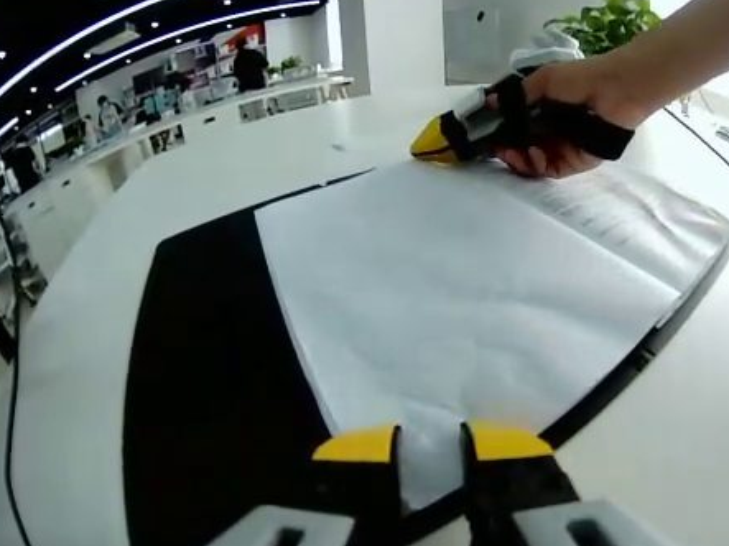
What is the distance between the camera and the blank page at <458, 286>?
18.3 centimetres.

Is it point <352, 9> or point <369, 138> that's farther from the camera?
Point <352, 9>.

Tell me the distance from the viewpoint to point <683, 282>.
13.9 centimetres.

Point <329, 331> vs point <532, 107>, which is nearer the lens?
Point <329, 331>.

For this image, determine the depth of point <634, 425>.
9.9 centimetres.

